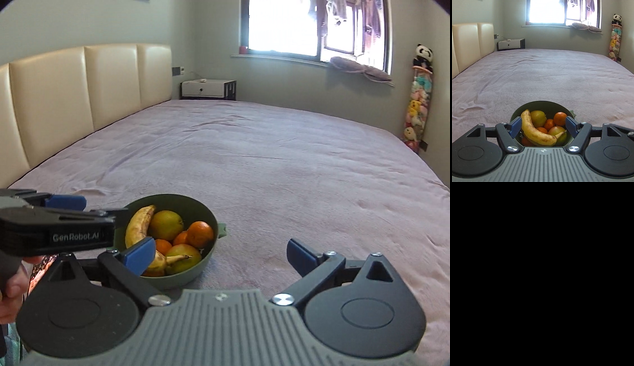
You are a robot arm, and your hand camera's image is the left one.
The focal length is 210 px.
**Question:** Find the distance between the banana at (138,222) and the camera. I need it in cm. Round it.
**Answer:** 35

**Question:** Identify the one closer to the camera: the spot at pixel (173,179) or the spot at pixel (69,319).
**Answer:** spot at pixel (69,319)

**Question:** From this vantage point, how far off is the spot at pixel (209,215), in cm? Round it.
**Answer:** 38

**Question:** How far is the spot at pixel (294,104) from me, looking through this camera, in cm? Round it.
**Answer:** 210

